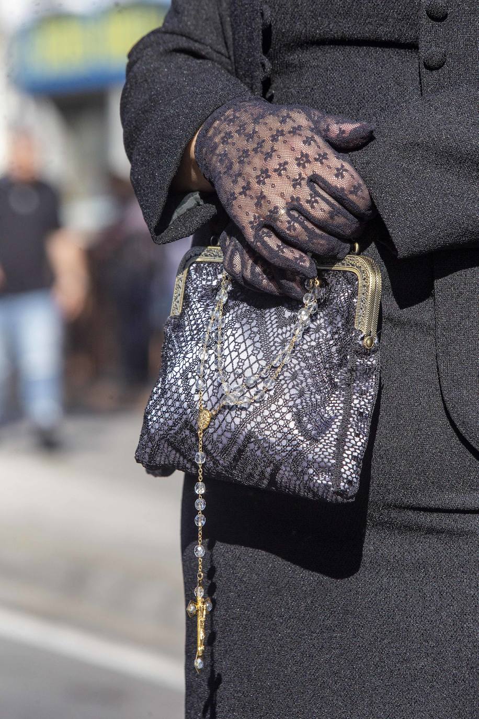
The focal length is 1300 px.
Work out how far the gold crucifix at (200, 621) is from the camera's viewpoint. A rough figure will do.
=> 106 cm.
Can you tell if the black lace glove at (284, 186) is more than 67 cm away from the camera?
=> yep
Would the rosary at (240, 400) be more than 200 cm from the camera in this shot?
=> nope
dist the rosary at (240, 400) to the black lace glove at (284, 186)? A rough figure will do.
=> About 16 cm, straight-line.
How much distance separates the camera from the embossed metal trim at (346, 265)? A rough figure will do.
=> Approximately 100 cm.
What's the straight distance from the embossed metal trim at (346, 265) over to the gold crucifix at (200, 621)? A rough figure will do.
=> 31 cm or so.
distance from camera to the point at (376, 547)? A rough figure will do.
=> 103 cm or so.
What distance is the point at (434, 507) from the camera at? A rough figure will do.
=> 101 cm or so.
